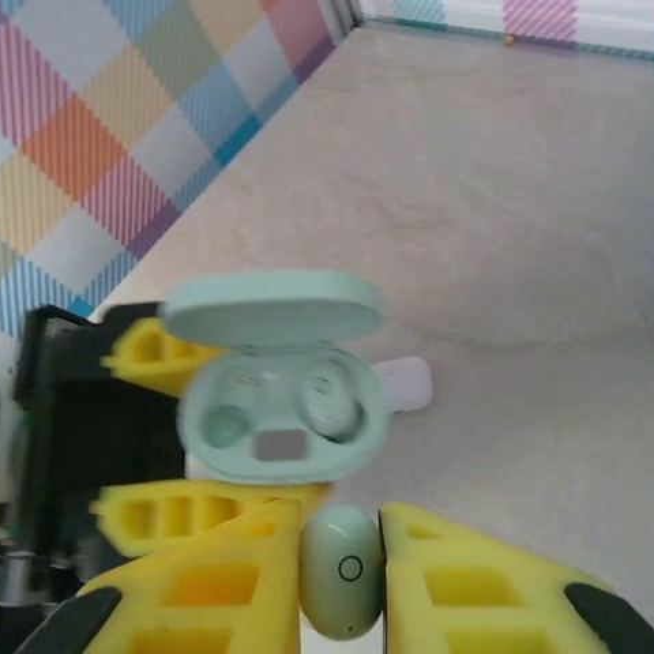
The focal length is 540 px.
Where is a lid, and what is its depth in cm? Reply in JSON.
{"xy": [267, 307], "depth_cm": 13.0}
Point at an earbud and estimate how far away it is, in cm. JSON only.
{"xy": [329, 402], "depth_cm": 14.6}
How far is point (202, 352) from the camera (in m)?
0.165
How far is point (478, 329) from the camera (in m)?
0.450
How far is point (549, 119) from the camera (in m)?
0.537
